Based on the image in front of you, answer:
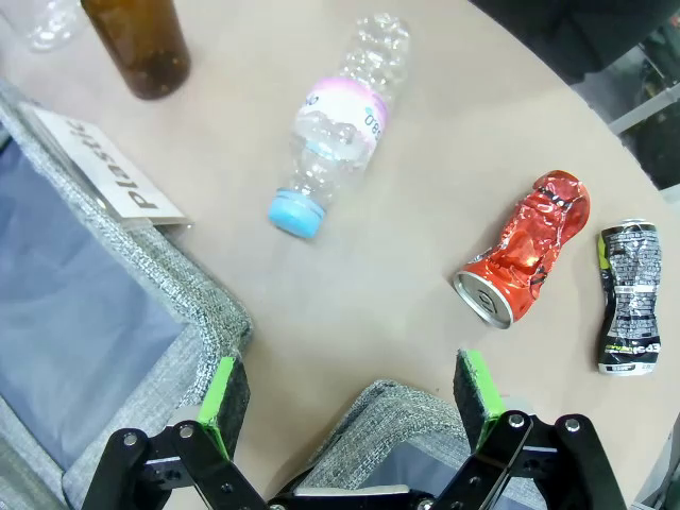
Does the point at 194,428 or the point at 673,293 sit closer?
the point at 194,428

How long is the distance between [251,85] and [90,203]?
0.540ft

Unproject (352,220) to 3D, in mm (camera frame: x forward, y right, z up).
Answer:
(263, 8, 29)

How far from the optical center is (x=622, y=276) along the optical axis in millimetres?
262

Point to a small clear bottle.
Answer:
(338, 128)

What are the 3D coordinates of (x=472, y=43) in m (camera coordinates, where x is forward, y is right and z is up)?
(0.300, 0.121, 0.202)

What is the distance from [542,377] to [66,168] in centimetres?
35.0

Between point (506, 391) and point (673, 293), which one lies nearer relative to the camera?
point (506, 391)

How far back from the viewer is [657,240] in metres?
0.25

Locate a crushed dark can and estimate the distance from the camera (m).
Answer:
[627, 299], 0.256 m

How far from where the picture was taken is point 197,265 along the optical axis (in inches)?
9.56

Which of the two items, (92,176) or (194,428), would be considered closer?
(194,428)

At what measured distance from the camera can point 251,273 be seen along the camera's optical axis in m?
0.25

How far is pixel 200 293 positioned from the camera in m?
0.17

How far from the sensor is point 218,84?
26.1 centimetres

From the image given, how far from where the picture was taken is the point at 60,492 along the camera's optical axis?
18.6 cm

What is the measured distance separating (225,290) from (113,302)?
8.0 centimetres

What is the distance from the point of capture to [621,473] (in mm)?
273

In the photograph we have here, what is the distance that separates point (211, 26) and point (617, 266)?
0.40 metres

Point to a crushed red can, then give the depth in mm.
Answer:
(526, 248), 240 mm
